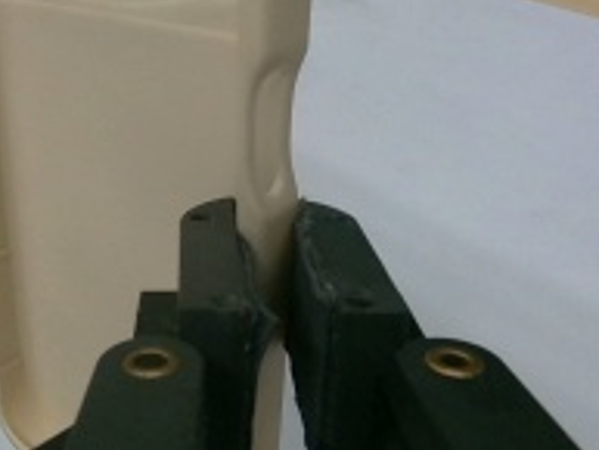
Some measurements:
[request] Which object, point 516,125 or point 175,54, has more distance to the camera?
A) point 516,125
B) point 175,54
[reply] A
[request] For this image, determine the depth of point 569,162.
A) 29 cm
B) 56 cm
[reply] A
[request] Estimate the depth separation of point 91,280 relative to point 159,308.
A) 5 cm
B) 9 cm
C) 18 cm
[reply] A
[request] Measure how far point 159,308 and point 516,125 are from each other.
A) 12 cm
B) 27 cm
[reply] B
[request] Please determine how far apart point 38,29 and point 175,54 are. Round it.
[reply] 3 cm
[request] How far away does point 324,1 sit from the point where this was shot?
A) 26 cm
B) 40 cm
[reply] B
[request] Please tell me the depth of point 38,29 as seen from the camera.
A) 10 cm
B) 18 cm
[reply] A
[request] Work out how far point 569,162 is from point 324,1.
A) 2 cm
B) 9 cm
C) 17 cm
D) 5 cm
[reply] C
